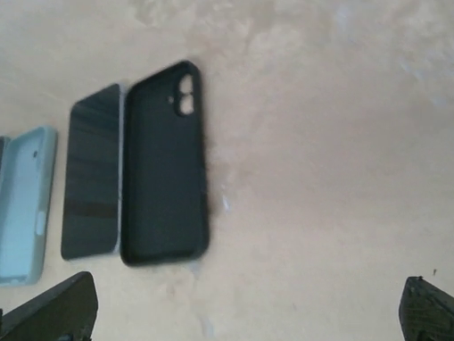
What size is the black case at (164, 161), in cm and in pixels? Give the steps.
Real size ≈ 15.1 cm
Endpoints: (164, 70), (164, 261)
Size in pixels = 261 − 70 = 191 px
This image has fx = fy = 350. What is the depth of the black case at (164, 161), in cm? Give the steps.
Distance from the camera = focal length × real size / size in pixels = 350 × 15.1 / 191 = 27.7 cm
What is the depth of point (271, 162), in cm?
22.3
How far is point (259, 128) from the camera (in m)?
0.234
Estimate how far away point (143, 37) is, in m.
0.319
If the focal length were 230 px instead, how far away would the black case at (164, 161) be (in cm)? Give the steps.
Distance from the camera = focal length × real size / size in pixels = 230 × 15.1 / 191 = 18.2 cm
